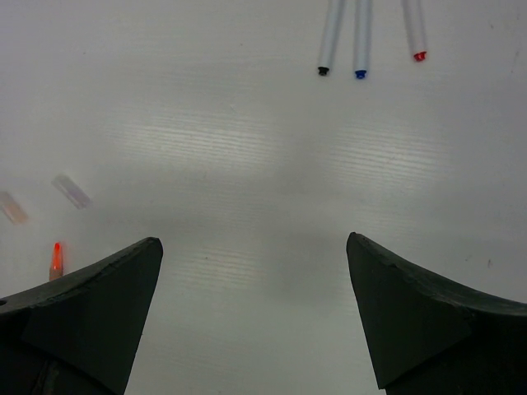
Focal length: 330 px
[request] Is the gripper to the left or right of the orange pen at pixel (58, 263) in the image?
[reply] right
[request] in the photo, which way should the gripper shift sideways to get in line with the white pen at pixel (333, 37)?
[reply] right
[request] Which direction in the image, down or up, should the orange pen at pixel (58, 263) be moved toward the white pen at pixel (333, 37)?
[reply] up
